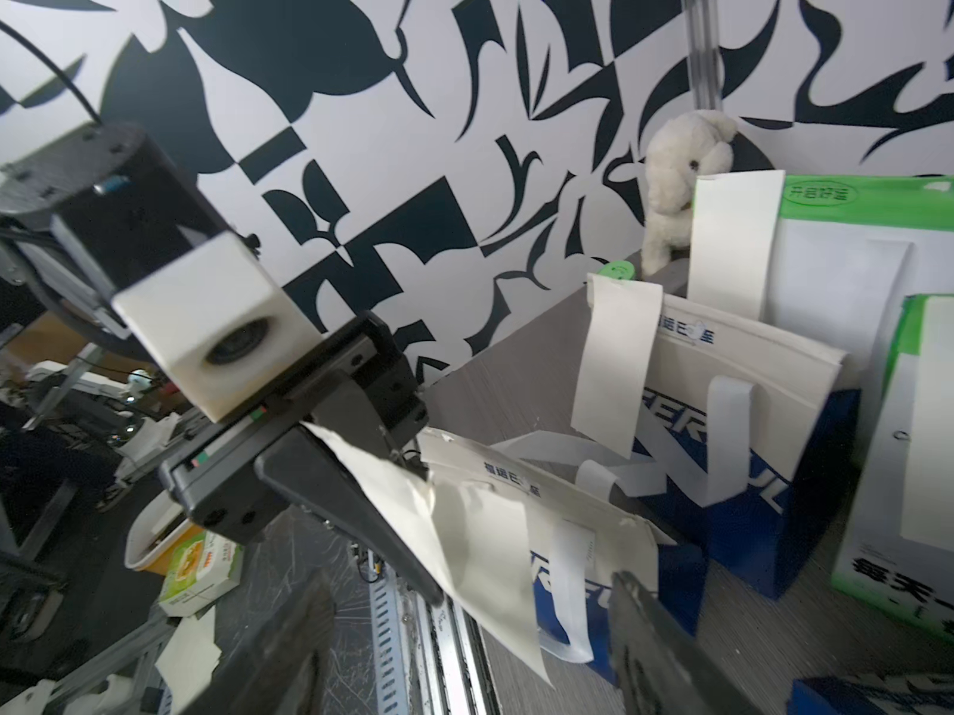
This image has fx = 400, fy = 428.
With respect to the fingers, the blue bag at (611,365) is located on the right.
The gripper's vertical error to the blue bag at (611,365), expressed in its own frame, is 0.07 metres down.
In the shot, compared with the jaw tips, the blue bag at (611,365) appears higher.
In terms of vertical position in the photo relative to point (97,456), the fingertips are further down.
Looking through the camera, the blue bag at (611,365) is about 0.35 metres away.
